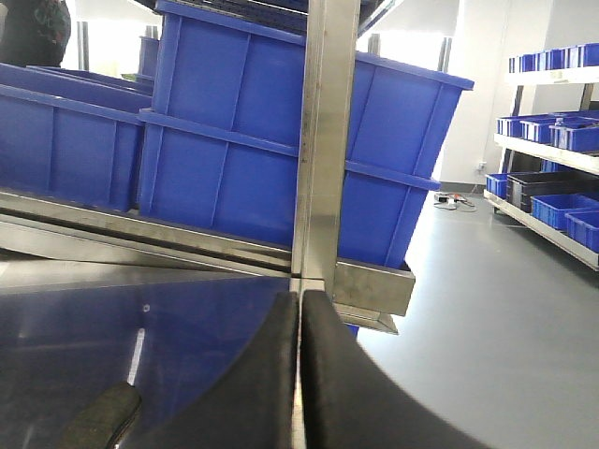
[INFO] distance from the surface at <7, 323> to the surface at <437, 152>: 60.0 centimeters
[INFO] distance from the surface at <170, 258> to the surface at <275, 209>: 18.1 centimeters
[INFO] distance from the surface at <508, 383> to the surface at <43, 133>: 204.9 centimeters
